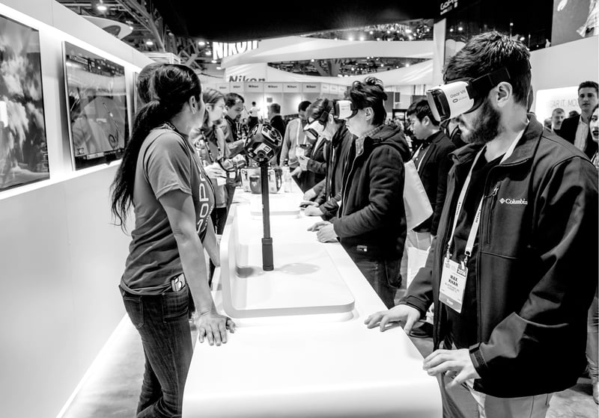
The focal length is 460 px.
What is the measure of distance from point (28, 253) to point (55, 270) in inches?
10.8

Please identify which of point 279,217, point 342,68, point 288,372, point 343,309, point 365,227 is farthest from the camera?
point 342,68

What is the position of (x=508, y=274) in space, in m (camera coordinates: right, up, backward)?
(0.47, -0.15, -1.05)

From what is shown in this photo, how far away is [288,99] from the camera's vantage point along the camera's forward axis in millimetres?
14688

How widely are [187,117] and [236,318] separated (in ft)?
2.32

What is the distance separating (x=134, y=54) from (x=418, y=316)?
11.4 feet

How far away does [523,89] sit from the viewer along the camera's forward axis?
1.12 meters

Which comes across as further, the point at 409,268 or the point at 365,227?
the point at 409,268

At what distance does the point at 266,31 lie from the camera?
263 inches

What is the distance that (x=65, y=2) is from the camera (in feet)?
44.7

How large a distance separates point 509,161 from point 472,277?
30 centimetres

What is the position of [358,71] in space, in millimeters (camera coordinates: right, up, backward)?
(3374, 7909, -26688)

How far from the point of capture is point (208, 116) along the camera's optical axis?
12.6 ft

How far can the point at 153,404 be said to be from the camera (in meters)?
1.67

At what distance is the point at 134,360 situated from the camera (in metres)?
2.91

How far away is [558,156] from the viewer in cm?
99

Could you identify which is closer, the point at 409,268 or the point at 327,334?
the point at 327,334

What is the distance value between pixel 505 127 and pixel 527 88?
0.11 m

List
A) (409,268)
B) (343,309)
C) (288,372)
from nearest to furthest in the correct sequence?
(288,372) → (343,309) → (409,268)

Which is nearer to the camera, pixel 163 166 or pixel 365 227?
pixel 163 166

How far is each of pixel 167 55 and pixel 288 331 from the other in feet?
15.0

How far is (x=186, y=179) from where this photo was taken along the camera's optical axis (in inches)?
54.6

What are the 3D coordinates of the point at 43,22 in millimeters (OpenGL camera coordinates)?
(-1184, 861, -2146)
